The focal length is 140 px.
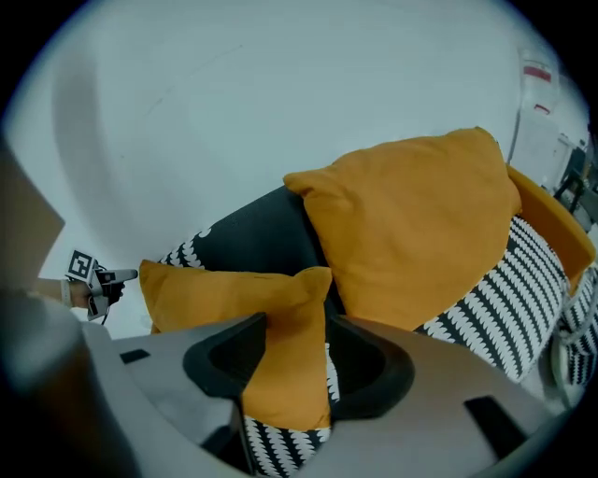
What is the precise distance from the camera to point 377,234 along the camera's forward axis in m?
0.157

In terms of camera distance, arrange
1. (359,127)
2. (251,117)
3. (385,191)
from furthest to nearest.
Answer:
(359,127) > (251,117) > (385,191)

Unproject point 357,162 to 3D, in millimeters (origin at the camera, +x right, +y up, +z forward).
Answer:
(74, 103, 164)

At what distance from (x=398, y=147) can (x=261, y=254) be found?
0.313 m

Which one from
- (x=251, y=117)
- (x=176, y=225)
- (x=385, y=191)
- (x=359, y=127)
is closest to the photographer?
(x=385, y=191)

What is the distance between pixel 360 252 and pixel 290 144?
9.38 inches

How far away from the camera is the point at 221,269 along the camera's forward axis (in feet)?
0.979

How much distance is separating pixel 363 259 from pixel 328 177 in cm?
11.1

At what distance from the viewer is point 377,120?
23.0cm

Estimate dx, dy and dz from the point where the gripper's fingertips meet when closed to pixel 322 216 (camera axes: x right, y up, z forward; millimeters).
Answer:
(35, 85, 71)

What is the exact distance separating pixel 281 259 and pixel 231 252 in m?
0.114

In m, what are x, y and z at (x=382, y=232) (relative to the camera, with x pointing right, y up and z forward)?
(0.098, 0.010, 0.155)

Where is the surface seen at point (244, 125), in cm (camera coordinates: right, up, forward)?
(-10.2, 21.1, 20.5)

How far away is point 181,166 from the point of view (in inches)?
8.62

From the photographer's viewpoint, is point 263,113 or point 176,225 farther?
point 176,225

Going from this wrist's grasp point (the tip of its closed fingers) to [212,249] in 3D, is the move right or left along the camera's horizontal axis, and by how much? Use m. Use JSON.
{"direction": "left", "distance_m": 0.198}

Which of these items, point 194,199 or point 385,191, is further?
point 194,199

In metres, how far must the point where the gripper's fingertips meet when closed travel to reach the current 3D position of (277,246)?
0.194

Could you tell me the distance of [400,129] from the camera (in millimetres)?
244

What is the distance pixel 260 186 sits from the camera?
28.9 cm

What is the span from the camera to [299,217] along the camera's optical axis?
0.910ft

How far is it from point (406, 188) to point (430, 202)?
4.2cm

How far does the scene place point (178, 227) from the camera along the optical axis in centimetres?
30.3

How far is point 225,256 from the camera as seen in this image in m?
0.296

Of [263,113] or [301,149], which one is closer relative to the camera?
[263,113]

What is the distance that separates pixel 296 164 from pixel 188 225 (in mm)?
307
